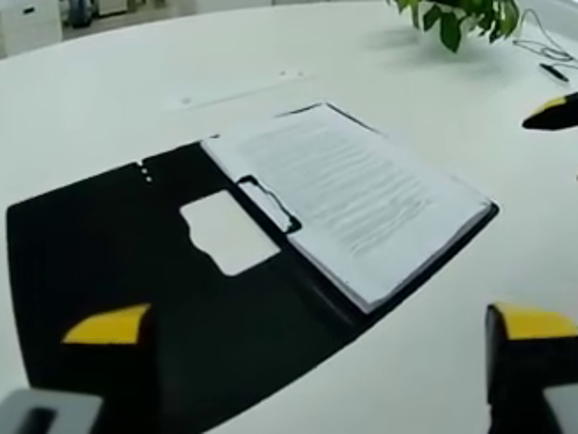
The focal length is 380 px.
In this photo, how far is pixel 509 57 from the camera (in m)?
0.890

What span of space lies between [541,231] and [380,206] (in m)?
0.201

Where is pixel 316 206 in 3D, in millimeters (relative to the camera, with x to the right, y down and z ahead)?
(28, -11, 380)

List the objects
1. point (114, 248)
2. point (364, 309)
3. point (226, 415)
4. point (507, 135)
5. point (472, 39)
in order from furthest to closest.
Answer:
1. point (472, 39)
2. point (507, 135)
3. point (114, 248)
4. point (364, 309)
5. point (226, 415)

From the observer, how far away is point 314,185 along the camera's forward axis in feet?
1.330

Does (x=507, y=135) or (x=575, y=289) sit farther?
(x=507, y=135)

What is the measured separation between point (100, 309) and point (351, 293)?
0.214 meters

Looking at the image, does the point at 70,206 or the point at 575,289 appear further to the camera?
the point at 70,206

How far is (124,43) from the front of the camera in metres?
0.805

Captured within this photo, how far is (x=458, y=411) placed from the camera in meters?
0.230

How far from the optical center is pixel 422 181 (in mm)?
412

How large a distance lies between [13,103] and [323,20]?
0.899 m

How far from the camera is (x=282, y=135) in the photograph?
478 millimetres

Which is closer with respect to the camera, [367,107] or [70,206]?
[70,206]

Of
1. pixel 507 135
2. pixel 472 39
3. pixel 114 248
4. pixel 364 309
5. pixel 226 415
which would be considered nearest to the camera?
pixel 226 415

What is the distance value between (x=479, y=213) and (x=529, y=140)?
0.266 meters

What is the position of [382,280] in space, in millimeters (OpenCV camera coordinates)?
(78, 56, 310)

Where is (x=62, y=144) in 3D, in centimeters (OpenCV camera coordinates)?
(-32.8, -8.7, 46.1)

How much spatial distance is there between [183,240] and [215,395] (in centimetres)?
15.9

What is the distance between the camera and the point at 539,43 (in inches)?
43.22

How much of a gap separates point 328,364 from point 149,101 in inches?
19.40

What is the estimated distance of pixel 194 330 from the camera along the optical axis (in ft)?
0.928

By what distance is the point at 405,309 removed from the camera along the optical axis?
302 millimetres
